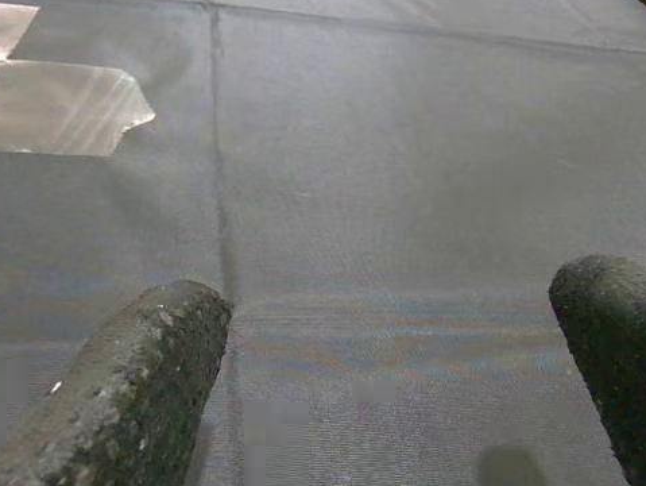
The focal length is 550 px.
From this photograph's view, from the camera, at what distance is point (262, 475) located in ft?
0.46

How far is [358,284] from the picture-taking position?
0.620 feet

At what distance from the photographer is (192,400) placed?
85 millimetres

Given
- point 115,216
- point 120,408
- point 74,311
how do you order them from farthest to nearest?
point 115,216 > point 74,311 > point 120,408

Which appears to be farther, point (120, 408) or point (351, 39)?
point (351, 39)

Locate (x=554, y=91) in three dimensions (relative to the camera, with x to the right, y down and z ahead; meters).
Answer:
(0.132, -0.087, 0.306)

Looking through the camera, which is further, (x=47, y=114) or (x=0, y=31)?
(x=0, y=31)

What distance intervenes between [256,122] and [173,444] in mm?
185

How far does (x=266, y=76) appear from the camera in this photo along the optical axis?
271mm

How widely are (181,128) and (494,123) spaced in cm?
15.1

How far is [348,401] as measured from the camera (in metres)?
0.16

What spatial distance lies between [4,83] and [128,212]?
0.301ft

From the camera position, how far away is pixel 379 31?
323 millimetres

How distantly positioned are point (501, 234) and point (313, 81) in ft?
0.40

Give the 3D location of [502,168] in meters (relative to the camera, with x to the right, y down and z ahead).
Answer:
(0.082, -0.035, 0.247)

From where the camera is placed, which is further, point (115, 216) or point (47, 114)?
point (47, 114)

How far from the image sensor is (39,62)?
0.816ft

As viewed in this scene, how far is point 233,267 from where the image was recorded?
0.19 m

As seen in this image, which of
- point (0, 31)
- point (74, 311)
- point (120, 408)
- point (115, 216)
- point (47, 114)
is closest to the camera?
point (120, 408)

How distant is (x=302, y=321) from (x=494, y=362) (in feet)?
0.20

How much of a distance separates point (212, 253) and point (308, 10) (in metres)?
0.20

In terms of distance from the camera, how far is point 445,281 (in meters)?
0.20

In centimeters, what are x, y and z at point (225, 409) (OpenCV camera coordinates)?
(-2.6, 4.5, 15.0)
